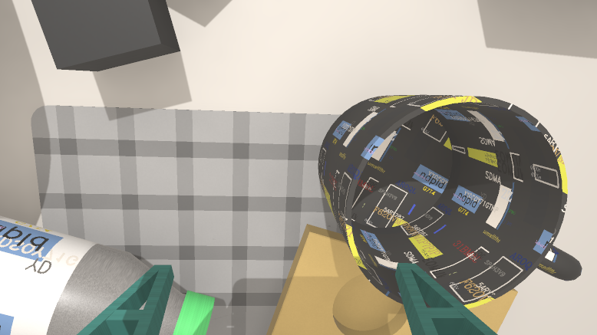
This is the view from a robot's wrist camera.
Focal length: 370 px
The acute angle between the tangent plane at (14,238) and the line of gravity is 14 deg.
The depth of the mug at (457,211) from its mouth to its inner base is 0.063 metres.
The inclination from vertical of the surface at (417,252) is 2 deg.
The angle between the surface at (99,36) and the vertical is 90 deg.
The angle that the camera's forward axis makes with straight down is 15 deg.
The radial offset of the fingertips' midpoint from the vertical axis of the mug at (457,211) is 0.056 metres.
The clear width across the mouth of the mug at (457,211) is 0.067 metres.
